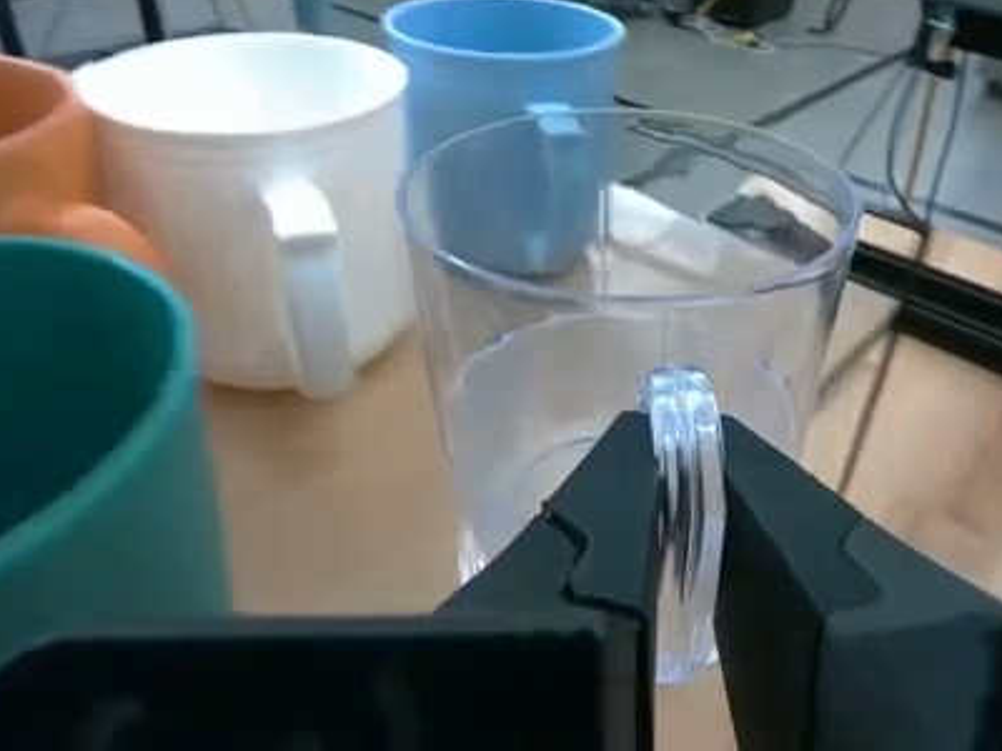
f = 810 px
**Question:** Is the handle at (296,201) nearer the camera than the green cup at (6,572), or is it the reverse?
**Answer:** The green cup.

